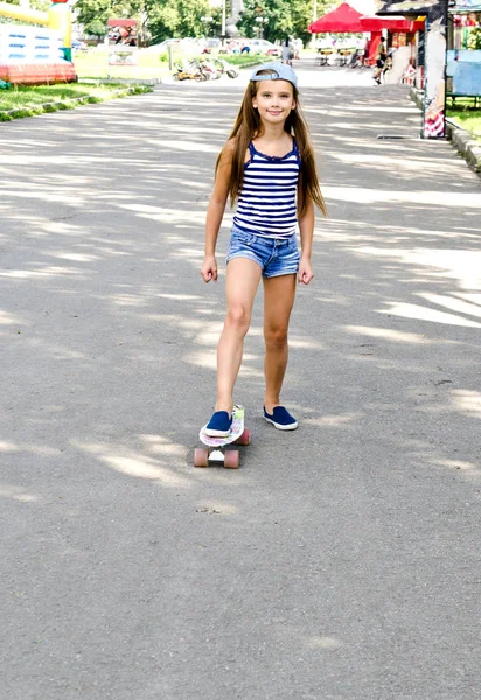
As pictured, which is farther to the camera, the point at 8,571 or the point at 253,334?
the point at 253,334

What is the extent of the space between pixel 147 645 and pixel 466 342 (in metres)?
4.28

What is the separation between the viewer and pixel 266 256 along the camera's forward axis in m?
5.33

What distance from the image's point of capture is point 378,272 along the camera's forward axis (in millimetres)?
9547

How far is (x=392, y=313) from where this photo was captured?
8086 mm

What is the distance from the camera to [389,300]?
8500 millimetres

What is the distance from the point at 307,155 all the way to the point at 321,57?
7514cm

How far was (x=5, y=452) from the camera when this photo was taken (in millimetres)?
5246

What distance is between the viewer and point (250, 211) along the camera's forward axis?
207 inches

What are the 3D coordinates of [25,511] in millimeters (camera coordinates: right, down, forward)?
(-776, 582, 4551)

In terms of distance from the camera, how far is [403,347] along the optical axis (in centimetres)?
721

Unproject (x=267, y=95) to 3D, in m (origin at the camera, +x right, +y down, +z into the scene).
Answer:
(0.11, -1.04, 5.14)

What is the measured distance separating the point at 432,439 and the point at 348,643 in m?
2.12

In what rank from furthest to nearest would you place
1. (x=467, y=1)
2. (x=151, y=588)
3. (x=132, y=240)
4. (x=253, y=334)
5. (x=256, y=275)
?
(x=467, y=1) → (x=132, y=240) → (x=253, y=334) → (x=256, y=275) → (x=151, y=588)

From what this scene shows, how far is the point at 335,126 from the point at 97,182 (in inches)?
428

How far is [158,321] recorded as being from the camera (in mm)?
7738

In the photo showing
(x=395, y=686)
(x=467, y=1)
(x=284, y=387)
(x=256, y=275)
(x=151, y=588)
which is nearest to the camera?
(x=395, y=686)

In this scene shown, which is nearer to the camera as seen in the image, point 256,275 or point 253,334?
point 256,275

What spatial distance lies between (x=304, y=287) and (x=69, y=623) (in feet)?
18.2

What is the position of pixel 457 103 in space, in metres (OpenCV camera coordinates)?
(5.51, -6.28, 32.12)

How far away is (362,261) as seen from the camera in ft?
32.9

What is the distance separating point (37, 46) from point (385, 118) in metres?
13.8

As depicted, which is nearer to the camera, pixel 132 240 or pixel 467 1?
pixel 132 240
